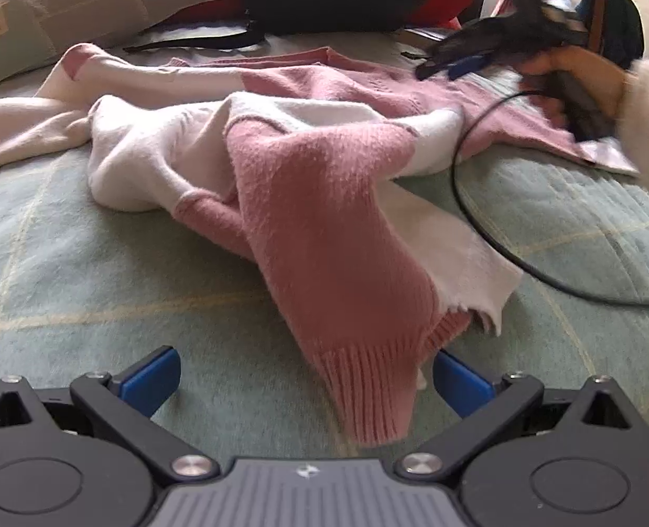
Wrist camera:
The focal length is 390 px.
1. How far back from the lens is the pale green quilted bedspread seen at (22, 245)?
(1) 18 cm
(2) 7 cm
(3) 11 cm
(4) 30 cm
(1) 18 cm
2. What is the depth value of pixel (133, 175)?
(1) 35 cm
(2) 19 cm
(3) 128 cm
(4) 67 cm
(2) 19 cm
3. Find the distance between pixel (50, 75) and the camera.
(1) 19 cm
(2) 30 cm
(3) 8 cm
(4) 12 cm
(2) 30 cm
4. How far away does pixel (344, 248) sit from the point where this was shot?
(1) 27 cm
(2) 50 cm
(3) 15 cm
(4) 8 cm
(3) 15 cm
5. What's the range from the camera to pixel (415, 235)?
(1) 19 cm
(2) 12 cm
(1) 19 cm
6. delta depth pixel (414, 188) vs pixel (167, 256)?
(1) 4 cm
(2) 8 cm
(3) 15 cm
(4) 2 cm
(2) 8 cm
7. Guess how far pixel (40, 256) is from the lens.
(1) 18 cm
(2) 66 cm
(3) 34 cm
(1) 18 cm
